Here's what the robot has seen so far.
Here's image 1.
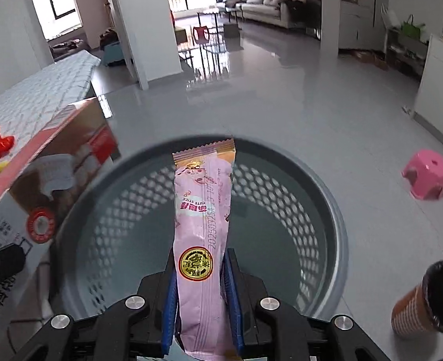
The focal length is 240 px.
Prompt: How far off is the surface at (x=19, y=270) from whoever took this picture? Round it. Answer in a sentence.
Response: The depth at the surface at (x=19, y=270) is 10 cm.

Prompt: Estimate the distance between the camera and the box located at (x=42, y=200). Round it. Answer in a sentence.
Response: Seen from the camera, the box located at (x=42, y=200) lies at a depth of 12 cm.

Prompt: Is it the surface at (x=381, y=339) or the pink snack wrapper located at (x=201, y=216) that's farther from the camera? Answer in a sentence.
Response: Of the surface at (x=381, y=339) and the pink snack wrapper located at (x=201, y=216), the more remote from the camera is the surface at (x=381, y=339).

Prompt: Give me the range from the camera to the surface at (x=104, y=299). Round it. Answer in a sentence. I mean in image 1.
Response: The camera sees the surface at (x=104, y=299) at a depth of 21 cm.

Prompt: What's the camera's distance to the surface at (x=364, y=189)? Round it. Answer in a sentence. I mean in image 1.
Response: In camera coordinates, the surface at (x=364, y=189) has a depth of 114 cm.

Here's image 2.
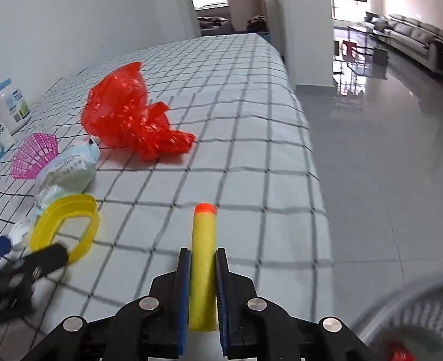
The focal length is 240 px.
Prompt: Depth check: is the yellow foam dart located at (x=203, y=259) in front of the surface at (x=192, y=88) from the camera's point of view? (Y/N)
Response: Y.

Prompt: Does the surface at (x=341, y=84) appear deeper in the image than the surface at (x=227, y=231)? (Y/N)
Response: Y.

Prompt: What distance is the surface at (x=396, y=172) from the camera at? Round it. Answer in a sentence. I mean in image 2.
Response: The picture puts the surface at (x=396, y=172) at a depth of 120 cm.

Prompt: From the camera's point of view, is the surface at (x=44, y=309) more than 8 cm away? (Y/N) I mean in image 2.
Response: Y.

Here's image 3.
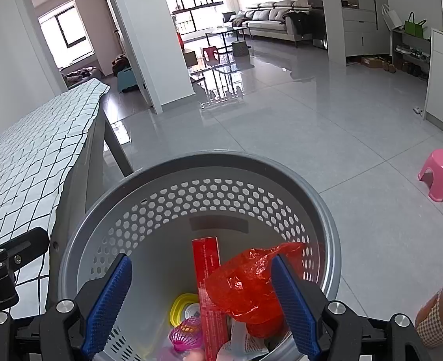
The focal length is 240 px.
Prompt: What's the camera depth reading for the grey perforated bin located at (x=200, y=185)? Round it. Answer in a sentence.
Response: The grey perforated bin located at (x=200, y=185) sits 32 cm from the camera.

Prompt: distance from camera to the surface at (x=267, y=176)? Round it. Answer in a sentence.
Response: The surface at (x=267, y=176) is at a depth of 27 cm.

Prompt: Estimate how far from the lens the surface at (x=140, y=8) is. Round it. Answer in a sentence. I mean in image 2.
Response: Measured from the camera, the surface at (x=140, y=8) is 144 cm away.

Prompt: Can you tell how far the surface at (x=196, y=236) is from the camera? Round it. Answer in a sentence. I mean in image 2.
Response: In camera coordinates, the surface at (x=196, y=236) has a depth of 12 cm.

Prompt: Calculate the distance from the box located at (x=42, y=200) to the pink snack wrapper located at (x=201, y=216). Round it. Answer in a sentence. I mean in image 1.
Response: Measured in 3D, the distance from the box located at (x=42, y=200) to the pink snack wrapper located at (x=201, y=216) is 11 cm.

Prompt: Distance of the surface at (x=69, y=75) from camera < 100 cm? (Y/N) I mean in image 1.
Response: Y.

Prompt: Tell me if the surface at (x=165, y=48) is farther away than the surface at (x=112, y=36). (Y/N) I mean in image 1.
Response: N.

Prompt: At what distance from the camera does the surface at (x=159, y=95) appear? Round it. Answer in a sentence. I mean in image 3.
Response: The picture puts the surface at (x=159, y=95) at a depth of 225 cm.

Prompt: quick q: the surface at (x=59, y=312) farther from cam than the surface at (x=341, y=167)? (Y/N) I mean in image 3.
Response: N.

